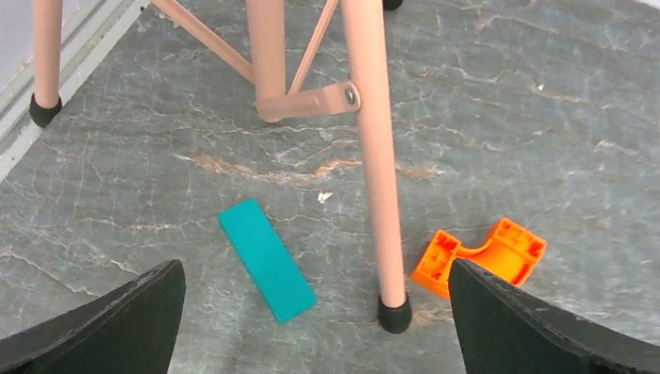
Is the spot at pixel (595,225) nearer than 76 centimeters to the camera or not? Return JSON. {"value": true}
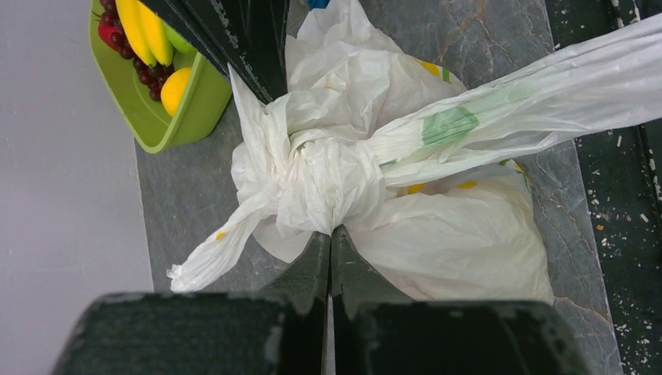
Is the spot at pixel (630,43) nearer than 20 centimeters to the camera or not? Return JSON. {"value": true}
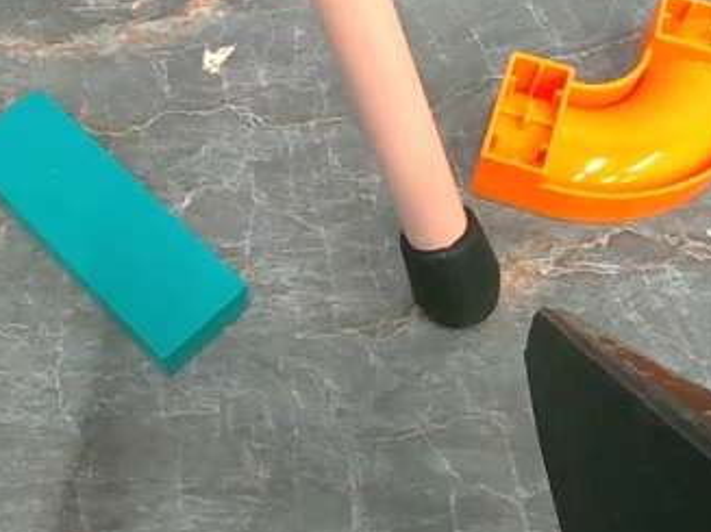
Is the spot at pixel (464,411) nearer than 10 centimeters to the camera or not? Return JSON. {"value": false}
